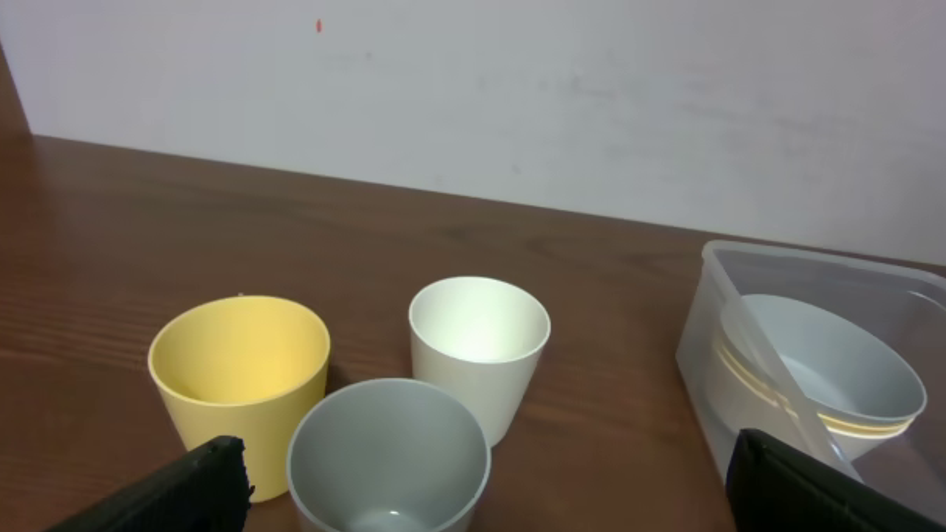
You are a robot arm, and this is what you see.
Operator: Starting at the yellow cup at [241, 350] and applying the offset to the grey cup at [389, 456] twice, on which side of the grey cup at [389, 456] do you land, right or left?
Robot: right
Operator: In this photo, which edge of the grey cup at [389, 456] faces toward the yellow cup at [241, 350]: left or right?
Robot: left
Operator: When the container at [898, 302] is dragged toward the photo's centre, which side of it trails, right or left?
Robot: right
